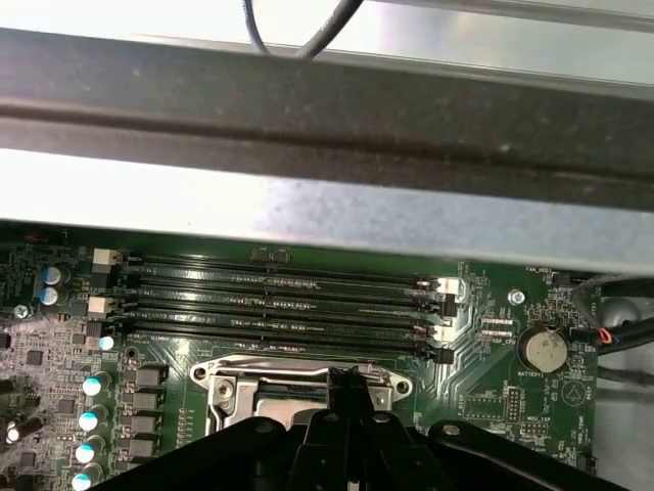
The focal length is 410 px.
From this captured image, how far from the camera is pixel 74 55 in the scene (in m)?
0.039

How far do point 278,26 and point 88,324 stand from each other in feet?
0.588

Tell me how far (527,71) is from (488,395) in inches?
7.05

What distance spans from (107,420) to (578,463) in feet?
0.741

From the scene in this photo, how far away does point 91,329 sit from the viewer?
0.168 m

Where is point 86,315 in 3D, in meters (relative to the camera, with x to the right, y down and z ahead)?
(-0.111, 0.029, 0.186)

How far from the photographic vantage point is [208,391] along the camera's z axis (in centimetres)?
18.7

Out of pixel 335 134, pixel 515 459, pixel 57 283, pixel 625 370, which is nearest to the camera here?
pixel 335 134

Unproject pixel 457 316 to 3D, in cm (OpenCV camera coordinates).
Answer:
(6.3, 3.0, 19.2)

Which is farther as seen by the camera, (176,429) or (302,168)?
(176,429)

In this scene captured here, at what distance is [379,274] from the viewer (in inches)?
7.57

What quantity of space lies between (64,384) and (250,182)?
19.5cm

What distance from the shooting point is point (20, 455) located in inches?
7.16

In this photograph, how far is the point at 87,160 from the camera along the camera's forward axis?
41 millimetres

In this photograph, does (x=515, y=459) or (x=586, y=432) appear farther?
(x=586, y=432)

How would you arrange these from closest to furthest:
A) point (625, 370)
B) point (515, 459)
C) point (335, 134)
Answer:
1. point (335, 134)
2. point (515, 459)
3. point (625, 370)

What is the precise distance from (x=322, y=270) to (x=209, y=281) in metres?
0.053

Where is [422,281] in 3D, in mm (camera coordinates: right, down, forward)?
(46, 13, 191)

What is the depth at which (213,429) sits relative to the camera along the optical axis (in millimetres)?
180

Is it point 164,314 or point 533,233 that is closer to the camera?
point 533,233

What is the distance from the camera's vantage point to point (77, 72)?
39 mm

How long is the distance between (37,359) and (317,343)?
0.422 feet

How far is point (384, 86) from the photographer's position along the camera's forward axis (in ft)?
0.133
